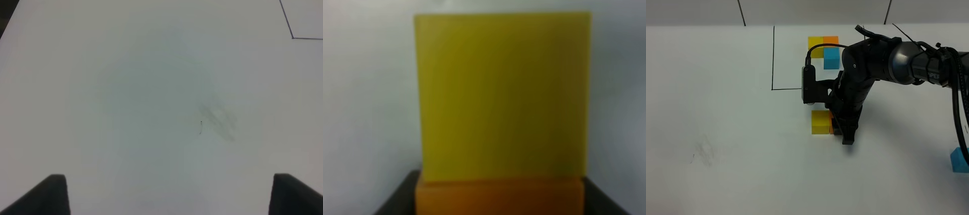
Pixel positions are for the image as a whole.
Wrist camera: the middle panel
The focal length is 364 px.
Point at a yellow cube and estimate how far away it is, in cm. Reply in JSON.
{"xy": [503, 94], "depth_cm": 9.6}
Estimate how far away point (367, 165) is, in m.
0.12
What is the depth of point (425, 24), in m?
0.09
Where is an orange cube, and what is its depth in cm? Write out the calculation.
Location: (500, 206)
Edge pixels: (416, 208), (583, 208)
Size in pixels = 583 - 416 = 167 px
Real size ≈ 4.4 cm
Distance from the camera = focal length × real size / size in pixels = 364 × 4.4 / 167 = 9.6 cm
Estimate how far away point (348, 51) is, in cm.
11.6
